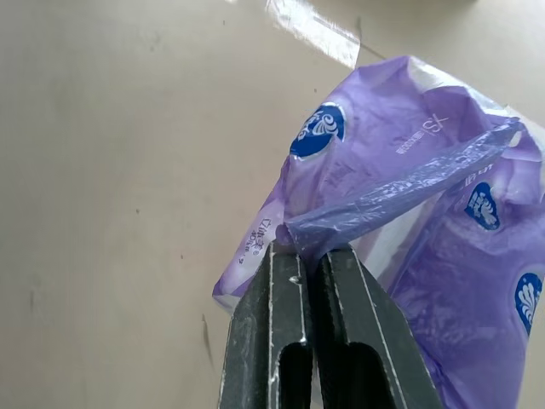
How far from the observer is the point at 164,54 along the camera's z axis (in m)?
0.245

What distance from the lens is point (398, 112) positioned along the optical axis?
134 millimetres

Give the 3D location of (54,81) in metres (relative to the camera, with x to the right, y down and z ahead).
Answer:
(-0.141, -0.081, 0.219)

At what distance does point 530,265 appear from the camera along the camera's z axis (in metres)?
0.115

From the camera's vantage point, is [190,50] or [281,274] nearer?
[281,274]

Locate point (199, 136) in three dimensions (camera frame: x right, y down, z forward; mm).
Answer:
(-48, -47, 233)

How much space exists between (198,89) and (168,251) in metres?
0.120

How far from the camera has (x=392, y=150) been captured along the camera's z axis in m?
0.122

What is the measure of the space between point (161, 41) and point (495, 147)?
230 mm

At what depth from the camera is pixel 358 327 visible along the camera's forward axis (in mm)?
63

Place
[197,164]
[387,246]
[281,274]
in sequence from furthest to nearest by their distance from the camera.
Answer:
1. [197,164]
2. [387,246]
3. [281,274]

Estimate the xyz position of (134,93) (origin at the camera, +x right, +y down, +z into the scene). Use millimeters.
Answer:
(-92, -76, 231)

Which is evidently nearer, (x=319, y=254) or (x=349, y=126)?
(x=319, y=254)

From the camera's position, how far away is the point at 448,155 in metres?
0.107

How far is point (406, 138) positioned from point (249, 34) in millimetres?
195

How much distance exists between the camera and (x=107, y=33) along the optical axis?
23.7 cm

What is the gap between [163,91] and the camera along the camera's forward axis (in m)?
0.236

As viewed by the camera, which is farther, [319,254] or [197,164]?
[197,164]

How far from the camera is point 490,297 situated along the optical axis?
109mm

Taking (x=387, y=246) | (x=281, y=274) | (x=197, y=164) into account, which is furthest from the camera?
(x=197, y=164)

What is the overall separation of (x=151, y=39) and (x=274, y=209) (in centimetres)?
19.5

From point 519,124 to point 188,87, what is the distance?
0.656 feet

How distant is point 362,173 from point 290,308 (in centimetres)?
6.5
